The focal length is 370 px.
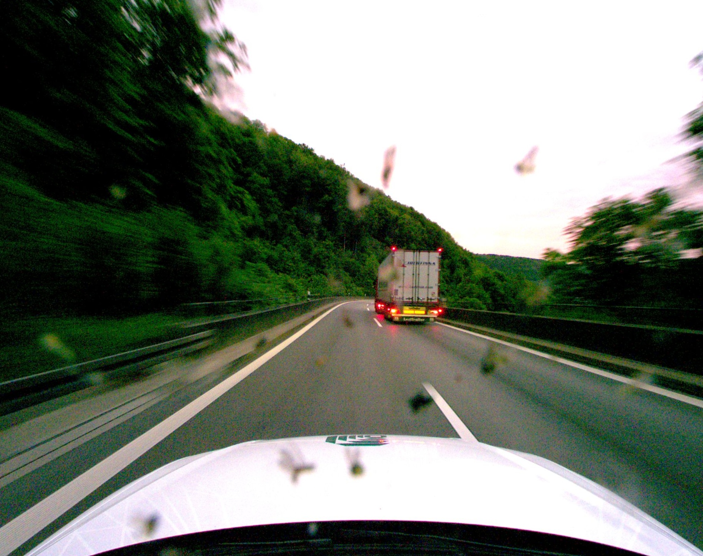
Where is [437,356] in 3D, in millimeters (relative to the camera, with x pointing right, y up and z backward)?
(2137, -1933, -9239)

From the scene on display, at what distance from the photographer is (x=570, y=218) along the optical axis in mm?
27788

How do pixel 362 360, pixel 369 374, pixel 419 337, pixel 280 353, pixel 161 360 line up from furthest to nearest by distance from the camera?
pixel 419 337, pixel 280 353, pixel 362 360, pixel 369 374, pixel 161 360

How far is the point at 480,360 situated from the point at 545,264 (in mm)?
27203

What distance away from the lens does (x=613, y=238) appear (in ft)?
83.3

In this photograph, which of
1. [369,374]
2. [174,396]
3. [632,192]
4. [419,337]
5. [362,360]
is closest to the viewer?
[174,396]

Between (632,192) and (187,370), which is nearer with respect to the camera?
(187,370)

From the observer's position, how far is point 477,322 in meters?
17.7

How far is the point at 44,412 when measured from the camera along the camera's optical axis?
455 centimetres

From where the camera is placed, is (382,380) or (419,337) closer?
(382,380)

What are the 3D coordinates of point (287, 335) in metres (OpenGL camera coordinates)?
(-2.30, -2.05, -13.37)

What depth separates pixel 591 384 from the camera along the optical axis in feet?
20.5

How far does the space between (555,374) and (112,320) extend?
10.6 metres

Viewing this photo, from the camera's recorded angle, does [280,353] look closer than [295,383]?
No

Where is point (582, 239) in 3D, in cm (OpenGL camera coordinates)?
(1590, 256, -2587)

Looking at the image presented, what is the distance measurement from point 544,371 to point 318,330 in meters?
9.90

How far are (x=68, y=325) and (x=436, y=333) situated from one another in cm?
1197

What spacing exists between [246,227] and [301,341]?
170 feet

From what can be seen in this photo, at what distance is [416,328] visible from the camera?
705 inches

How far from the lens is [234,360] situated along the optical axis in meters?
7.67

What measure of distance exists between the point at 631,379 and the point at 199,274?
15686 millimetres

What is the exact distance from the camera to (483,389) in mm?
5940

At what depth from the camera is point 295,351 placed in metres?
10.0
